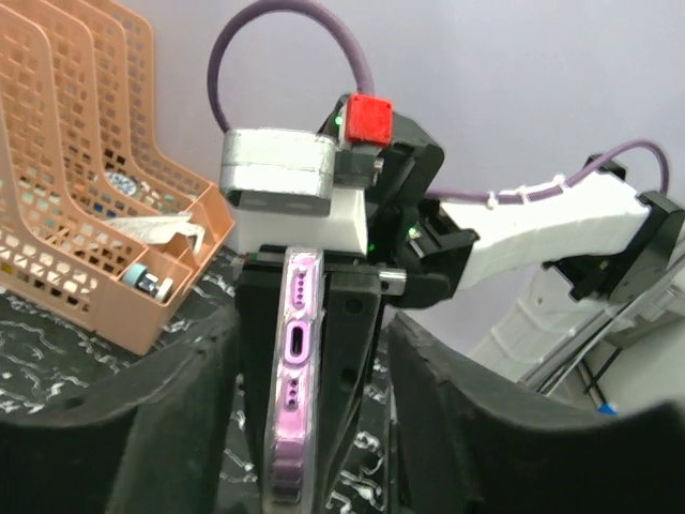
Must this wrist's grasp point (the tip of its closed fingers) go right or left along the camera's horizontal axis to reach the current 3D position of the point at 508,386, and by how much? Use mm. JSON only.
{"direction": "right", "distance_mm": 40}

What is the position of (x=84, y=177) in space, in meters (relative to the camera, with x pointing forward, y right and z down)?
(0.624, -0.360, -0.111)

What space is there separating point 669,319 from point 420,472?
325.4 cm

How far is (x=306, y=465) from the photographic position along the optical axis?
0.099 metres

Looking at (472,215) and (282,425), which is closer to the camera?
(282,425)

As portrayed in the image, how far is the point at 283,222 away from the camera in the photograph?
0.661 ft

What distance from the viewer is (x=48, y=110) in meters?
0.502

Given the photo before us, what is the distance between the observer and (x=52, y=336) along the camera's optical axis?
19.98 inches

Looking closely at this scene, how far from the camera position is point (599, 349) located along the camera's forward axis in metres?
3.062

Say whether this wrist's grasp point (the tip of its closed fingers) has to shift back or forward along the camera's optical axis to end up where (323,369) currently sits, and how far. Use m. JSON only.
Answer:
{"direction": "forward", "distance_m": 0.050}

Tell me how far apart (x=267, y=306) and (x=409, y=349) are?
102 millimetres

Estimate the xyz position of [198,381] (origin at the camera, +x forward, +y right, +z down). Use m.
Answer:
(0.088, -0.028, 0.024)

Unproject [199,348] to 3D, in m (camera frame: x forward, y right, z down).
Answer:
(0.102, -0.032, 0.020)

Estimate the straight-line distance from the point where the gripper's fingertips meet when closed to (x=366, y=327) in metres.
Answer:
0.057

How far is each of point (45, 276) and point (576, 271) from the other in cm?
57.6

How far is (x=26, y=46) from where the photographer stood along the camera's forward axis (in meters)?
0.474

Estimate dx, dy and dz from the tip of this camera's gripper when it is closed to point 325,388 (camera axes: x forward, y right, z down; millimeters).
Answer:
(50, 3, 37)

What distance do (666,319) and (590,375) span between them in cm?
57.8

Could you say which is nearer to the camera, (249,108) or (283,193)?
(283,193)

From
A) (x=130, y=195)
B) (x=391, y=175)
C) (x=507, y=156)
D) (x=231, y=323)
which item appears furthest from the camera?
(x=507, y=156)

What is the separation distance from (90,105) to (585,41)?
0.671 metres

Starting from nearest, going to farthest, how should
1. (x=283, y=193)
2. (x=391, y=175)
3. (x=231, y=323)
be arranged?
1. (x=231, y=323)
2. (x=283, y=193)
3. (x=391, y=175)

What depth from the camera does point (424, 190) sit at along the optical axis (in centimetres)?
29.1

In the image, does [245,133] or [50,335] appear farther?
[50,335]

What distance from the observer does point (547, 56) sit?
664mm

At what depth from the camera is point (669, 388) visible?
2.579 metres

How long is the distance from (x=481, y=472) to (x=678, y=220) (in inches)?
17.20
